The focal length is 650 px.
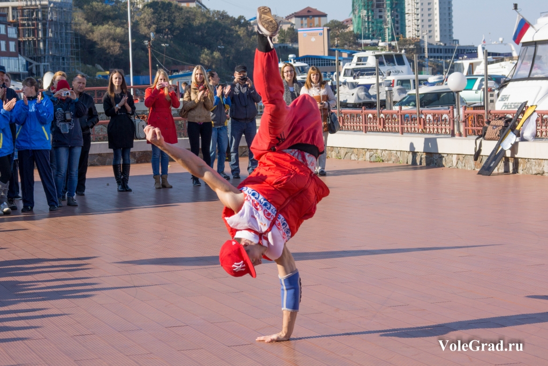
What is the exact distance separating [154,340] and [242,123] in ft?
26.1

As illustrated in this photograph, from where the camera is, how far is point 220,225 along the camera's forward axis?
26.1 feet

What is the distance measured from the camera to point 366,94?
96.0ft

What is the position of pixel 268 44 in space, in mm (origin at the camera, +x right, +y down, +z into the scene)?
(-29, -708, 3346)

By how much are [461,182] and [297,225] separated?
7675 millimetres

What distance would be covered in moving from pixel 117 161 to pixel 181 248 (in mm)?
4548

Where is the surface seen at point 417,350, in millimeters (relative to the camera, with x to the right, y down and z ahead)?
(827, 961, 3768)

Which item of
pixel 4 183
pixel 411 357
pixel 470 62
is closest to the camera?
pixel 411 357

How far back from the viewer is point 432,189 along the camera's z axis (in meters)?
10.3

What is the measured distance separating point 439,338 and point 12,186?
25.4 feet

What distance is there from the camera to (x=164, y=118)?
10805mm

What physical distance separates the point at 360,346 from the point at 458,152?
923 centimetres

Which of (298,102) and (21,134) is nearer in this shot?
(298,102)

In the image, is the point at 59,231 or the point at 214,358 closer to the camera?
the point at 214,358

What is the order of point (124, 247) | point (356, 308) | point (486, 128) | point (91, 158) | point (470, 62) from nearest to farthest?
point (356, 308), point (124, 247), point (486, 128), point (91, 158), point (470, 62)

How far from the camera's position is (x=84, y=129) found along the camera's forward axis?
1002 cm

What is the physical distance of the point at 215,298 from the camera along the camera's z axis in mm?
4914

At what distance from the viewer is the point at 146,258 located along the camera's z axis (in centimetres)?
632

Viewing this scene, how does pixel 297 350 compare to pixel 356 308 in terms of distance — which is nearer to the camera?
pixel 297 350

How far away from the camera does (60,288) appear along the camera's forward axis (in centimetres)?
537

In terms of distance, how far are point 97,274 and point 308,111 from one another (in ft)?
9.42

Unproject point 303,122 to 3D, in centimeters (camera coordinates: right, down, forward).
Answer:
(17, -35, 381)

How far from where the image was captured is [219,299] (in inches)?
192
